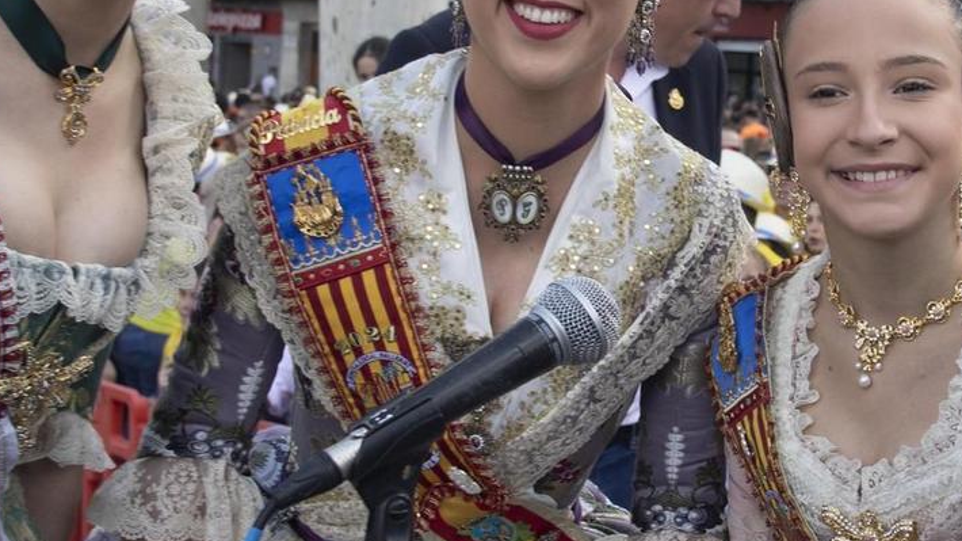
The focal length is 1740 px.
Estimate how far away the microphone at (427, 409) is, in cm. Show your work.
Edges: (259, 525), (597, 282)
True span parallel to the image plane: about 39.0 cm
Span in pixels = sqrt((597 - 259)^2 + (525 - 282)^2) = 416 px
Depth = focal length * true span / span in pixels = 1740 * 39.0 / 416 = 163.1 cm
